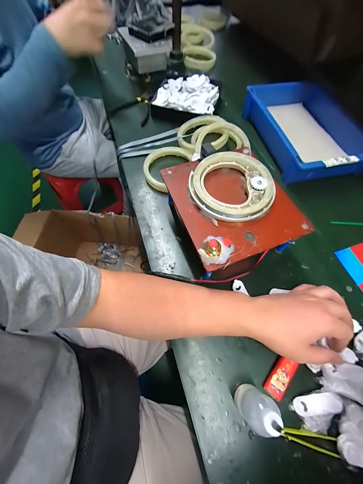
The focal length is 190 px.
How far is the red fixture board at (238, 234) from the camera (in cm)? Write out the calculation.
Edges: (186, 230), (283, 190)
Real size ≈ 16.6 cm
Size in the image = √((283 - 186)² + (230 - 190)²) = 105 px
Depth = focal length × real size / size in the image = 190 × 16.6 / 105 = 30.0 cm
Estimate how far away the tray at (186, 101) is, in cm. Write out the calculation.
Edges: (151, 102), (220, 94)
Real size ≈ 19.7 cm
Size in the image = √((220 - 151)² + (102 - 94)²) = 69 px
Depth = focal length × real size / size in the image = 190 × 19.7 / 69 = 54.2 cm
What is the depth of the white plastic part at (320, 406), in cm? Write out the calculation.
Edges: (291, 407), (342, 401)
Real size ≈ 6.9 cm
Size in the image = √((342 - 291)² + (407 - 401)²) = 51 px
Depth = focal length × real size / size in the image = 190 × 6.9 / 51 = 25.7 cm
